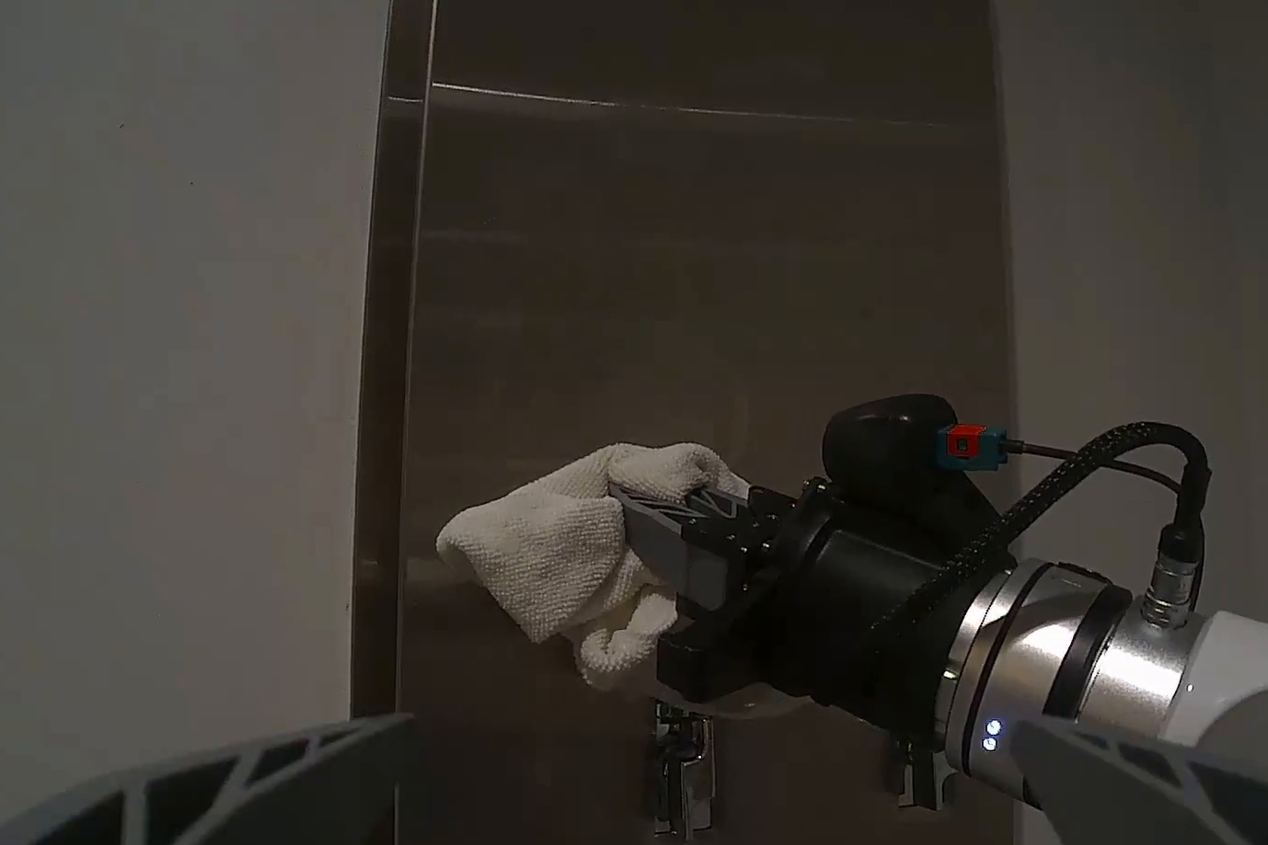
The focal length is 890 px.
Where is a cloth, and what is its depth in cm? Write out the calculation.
Position in the image: (545, 549)
Edge pixels: (534, 641), (624, 444)
Span in the image = √((624 - 534)² + (641 - 444)²) = 217 px
True span ≈ 9.2 cm
Depth = focal length · true span / span in the image = 890 · 9.2 / 217 = 37.7 cm
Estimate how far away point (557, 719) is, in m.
0.376
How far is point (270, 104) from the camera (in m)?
0.409
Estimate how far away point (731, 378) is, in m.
0.417
